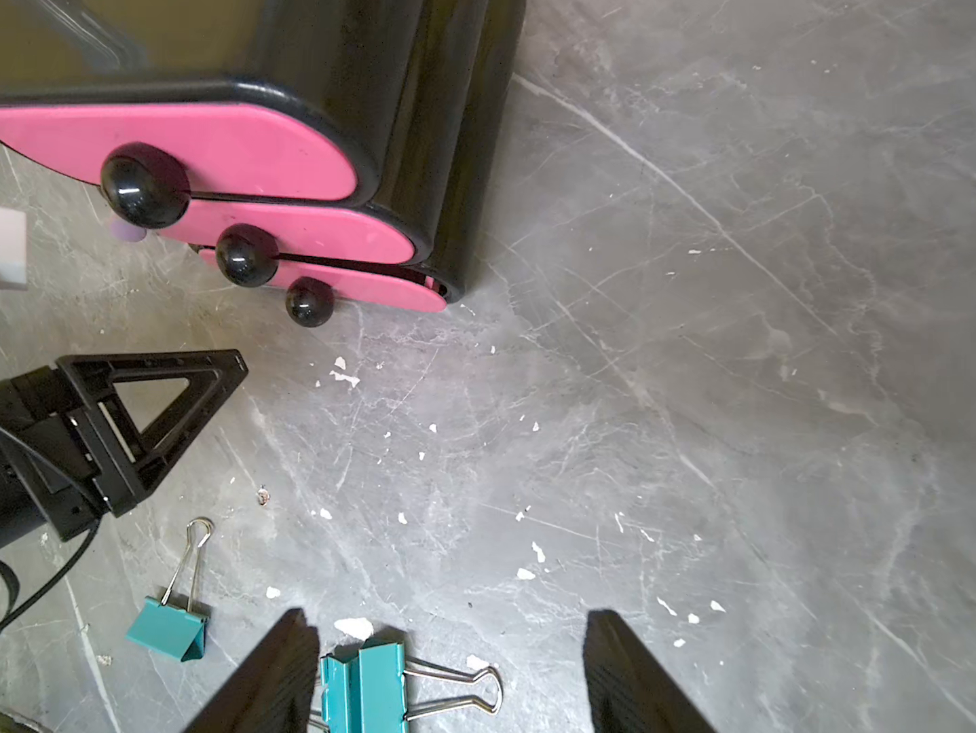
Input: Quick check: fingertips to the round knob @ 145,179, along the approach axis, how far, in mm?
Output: The round knob @ 145,179: 125 millimetres.
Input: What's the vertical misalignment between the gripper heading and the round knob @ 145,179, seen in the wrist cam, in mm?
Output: Around 71 millimetres up, I think.
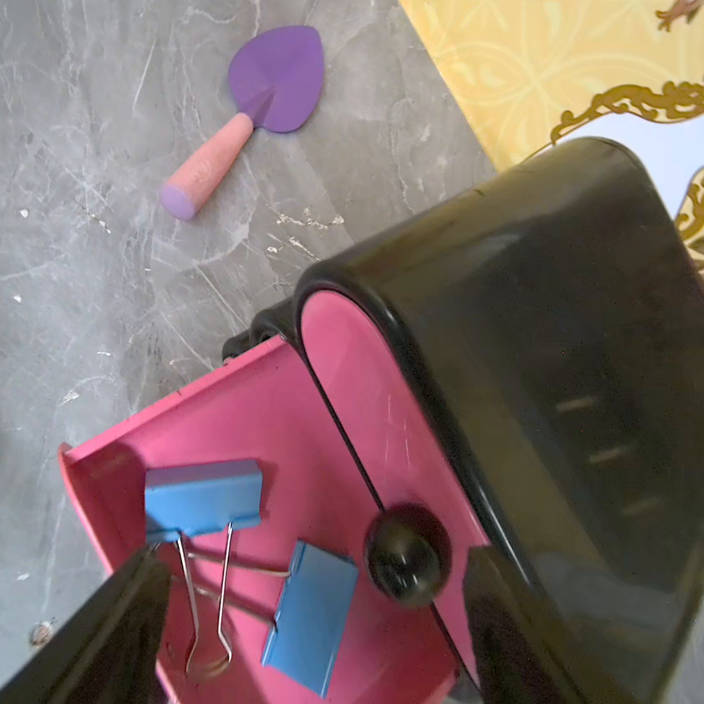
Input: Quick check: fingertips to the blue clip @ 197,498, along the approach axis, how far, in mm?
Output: The blue clip @ 197,498: 73 millimetres.
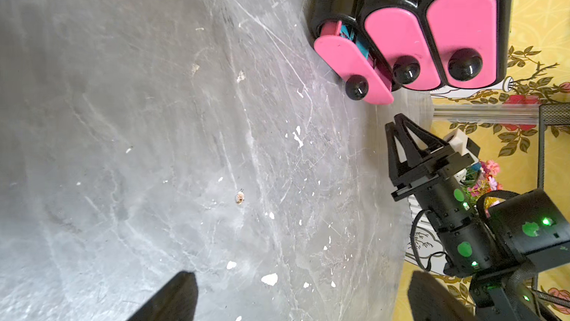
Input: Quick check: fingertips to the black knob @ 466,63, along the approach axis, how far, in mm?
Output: The black knob @ 466,63: 182 millimetres.
